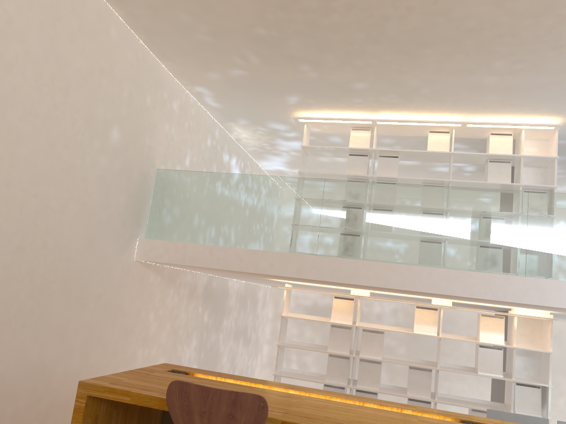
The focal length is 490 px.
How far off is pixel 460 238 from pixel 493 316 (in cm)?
162

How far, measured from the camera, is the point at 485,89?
190 inches

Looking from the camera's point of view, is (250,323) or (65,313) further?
(250,323)

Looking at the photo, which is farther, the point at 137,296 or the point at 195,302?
the point at 195,302

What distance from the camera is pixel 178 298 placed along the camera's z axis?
601 cm

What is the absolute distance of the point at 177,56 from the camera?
4995 millimetres

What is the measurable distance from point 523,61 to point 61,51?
12.5ft

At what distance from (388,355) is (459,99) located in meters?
2.95

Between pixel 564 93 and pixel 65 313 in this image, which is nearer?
pixel 65 313

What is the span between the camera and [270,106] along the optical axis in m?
5.97

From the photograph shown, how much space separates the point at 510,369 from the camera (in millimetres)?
5140

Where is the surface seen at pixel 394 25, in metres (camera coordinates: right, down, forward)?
(0.92, -1.54, 4.04)

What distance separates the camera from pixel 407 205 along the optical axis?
4.54 m

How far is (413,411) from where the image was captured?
2.25m

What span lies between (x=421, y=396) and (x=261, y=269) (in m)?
2.27

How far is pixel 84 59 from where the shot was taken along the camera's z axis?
400 centimetres

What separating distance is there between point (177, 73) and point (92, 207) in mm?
1914

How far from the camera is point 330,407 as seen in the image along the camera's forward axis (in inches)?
82.2

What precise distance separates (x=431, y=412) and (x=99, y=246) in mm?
3205

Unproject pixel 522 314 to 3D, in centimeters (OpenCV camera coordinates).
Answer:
(250, 107, 512)

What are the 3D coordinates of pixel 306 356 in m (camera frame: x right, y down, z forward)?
(0.46, 2.84, 9.61)

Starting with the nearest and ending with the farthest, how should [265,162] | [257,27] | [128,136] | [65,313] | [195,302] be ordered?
[65,313]
[257,27]
[128,136]
[195,302]
[265,162]

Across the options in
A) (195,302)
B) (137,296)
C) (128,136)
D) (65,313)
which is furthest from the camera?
(195,302)
